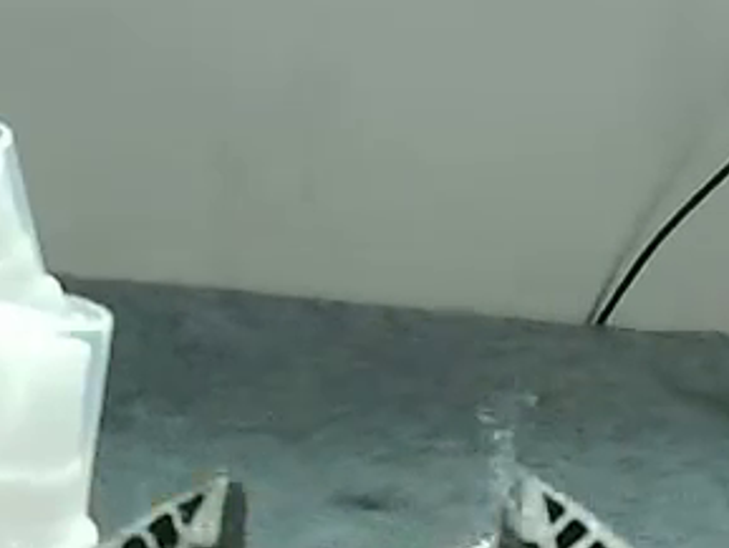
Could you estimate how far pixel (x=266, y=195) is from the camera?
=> around 0.447 m
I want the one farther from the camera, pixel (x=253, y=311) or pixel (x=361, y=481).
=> pixel (x=253, y=311)
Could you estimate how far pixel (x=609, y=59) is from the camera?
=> around 0.473 m
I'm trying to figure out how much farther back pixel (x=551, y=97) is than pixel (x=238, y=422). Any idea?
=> around 0.093 m
